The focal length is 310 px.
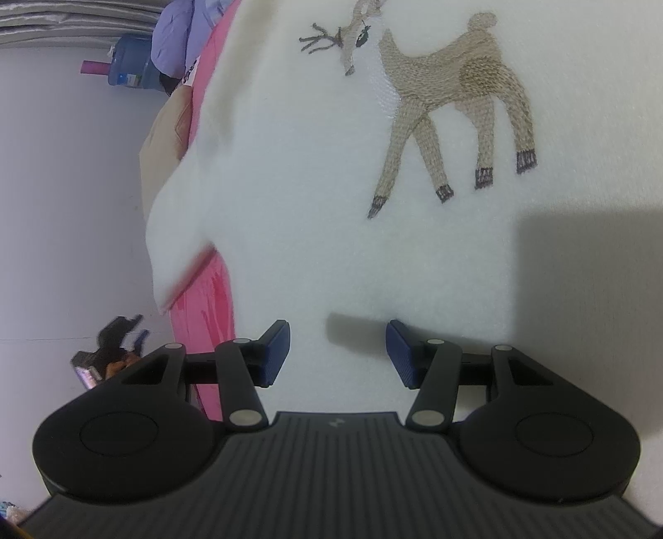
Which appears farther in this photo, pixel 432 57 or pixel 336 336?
pixel 336 336

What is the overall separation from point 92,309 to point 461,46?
1.29 metres

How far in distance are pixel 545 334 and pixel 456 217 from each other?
59mm

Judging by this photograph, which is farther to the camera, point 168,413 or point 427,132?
point 427,132

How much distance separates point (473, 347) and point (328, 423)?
81mm

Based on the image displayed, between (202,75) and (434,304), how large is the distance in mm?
447

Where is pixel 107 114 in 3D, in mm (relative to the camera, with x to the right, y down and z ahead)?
(-1060, -702, 968)

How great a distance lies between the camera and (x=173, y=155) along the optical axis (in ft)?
1.21

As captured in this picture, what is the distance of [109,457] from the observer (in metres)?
0.04

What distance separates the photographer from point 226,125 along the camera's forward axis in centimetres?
24.1

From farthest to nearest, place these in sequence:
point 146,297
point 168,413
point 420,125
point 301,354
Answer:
point 146,297 > point 301,354 > point 420,125 > point 168,413

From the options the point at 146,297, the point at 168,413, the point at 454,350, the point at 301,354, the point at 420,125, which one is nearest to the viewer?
the point at 168,413

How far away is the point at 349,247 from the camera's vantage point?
0.520 feet

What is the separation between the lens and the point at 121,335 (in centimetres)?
39.5

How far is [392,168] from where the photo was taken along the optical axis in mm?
136

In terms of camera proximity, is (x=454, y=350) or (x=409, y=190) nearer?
(x=454, y=350)

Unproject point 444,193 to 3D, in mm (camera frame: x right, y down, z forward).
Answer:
(44, -31, 120)

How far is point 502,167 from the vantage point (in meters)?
0.10

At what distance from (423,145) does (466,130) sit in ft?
0.07

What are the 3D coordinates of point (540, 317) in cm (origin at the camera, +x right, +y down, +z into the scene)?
(7.3, 1.8, 9.4)

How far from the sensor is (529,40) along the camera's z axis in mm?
76

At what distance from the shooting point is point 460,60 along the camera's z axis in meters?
0.10

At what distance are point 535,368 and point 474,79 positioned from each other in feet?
0.36
